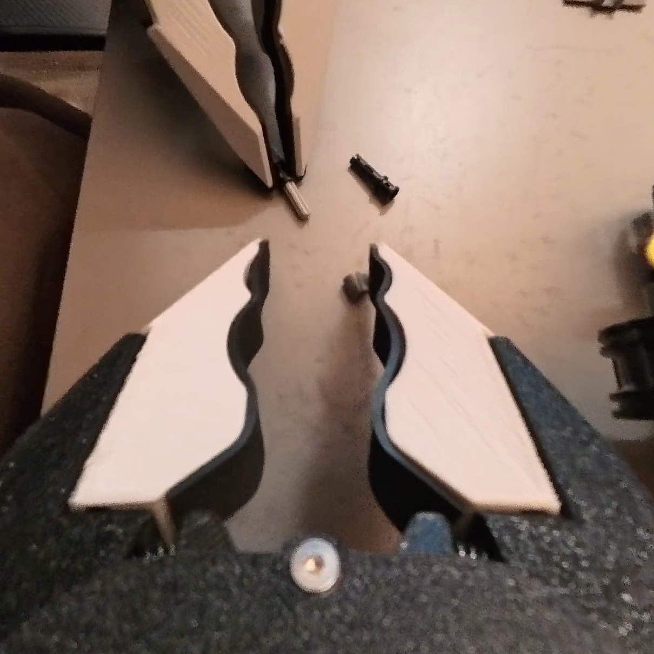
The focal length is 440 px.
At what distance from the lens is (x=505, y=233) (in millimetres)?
172

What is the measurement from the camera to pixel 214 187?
0.567 feet

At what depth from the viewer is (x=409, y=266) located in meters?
0.118

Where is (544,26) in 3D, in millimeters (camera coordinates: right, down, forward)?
(103, -145, 195)

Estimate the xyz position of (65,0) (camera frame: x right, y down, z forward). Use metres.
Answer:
(-0.172, -0.216, 0.264)

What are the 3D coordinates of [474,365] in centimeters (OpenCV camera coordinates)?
(2.9, 0.7, 8.8)

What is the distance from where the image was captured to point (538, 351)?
0.532 ft

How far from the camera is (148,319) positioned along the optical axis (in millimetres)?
161

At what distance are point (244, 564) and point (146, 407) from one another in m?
0.035

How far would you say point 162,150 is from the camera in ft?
0.576

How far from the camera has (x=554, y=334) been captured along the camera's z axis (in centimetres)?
16.4

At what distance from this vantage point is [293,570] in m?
0.055

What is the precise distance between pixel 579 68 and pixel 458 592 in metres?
0.227

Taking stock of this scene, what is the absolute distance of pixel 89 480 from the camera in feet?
0.222
